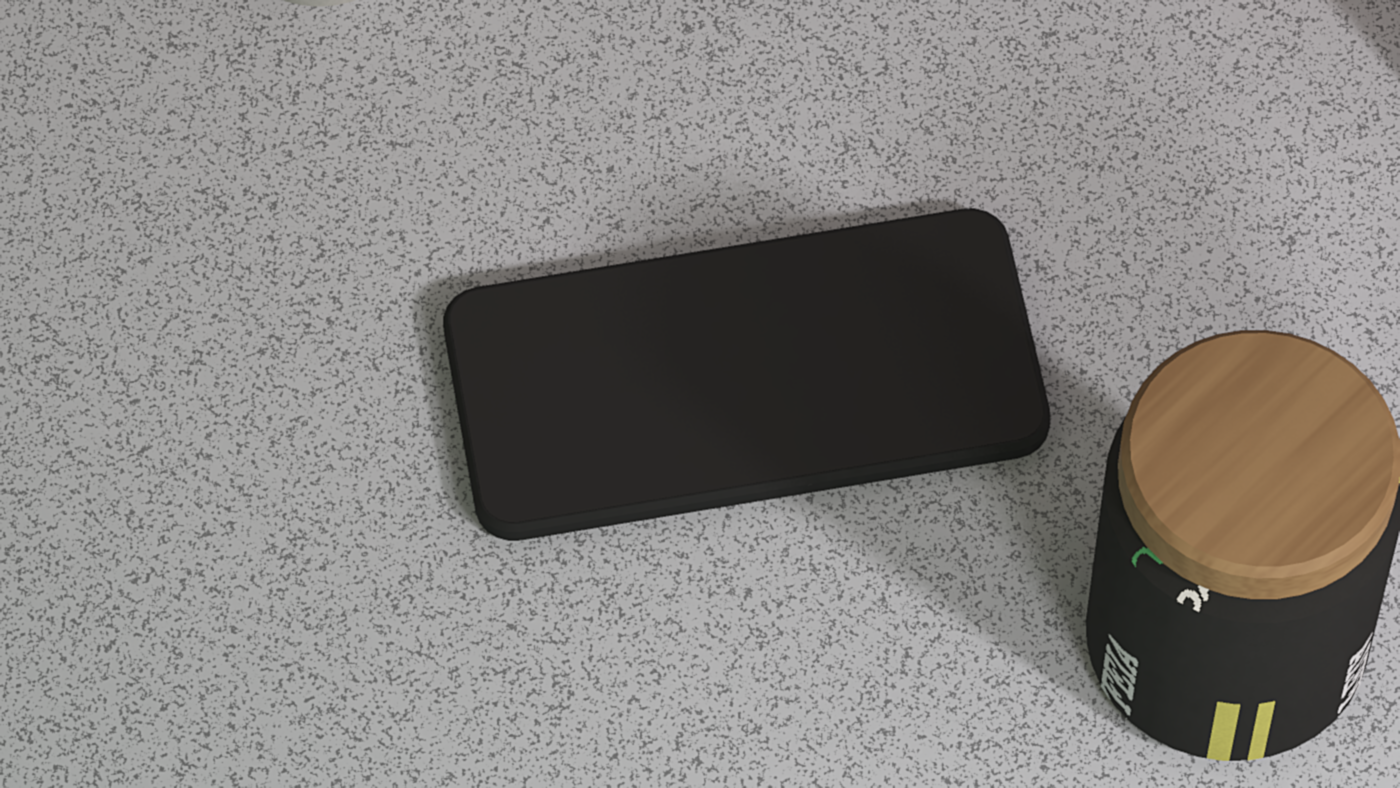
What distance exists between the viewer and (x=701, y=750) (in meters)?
1.260

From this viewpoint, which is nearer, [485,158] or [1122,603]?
[1122,603]

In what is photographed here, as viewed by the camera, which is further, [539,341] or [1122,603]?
[539,341]

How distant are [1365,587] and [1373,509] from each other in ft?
0.079

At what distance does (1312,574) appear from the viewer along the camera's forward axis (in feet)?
3.834

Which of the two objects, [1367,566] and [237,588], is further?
[237,588]

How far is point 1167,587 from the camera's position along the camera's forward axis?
3.886 ft

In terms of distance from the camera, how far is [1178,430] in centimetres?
118.2

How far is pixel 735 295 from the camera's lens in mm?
1311

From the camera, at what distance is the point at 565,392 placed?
4.259 feet

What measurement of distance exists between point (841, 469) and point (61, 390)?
201 mm

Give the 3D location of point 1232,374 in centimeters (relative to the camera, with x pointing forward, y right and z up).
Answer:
(118.9, 12.4, 0.5)

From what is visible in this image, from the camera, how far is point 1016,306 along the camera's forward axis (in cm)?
130.8

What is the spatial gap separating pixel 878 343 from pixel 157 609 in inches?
7.66

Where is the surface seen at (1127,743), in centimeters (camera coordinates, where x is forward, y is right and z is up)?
(126.0, 10.5, -8.6)

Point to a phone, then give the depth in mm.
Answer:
(744, 374), 1300 mm

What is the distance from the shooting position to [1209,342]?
119.3cm

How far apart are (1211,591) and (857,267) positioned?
6.81 inches
